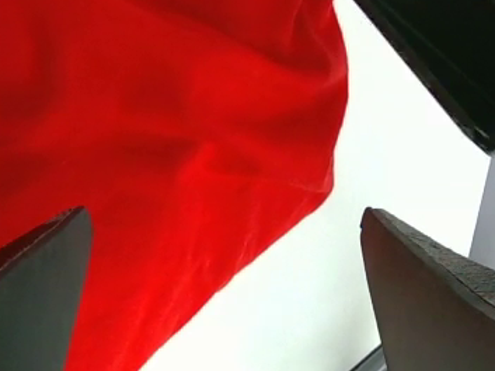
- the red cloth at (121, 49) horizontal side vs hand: left
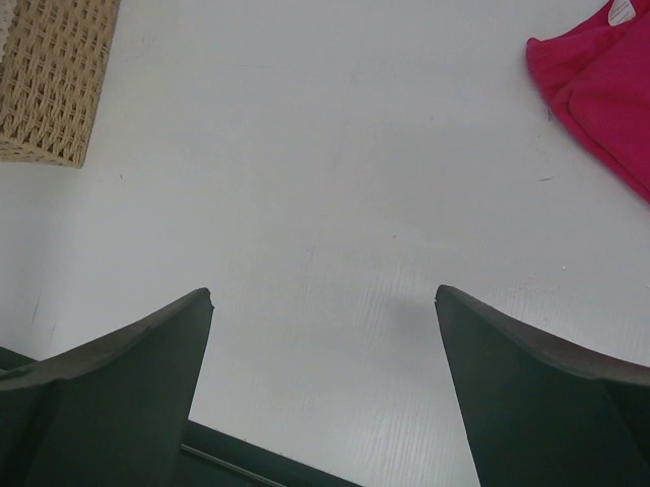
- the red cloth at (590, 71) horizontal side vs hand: right
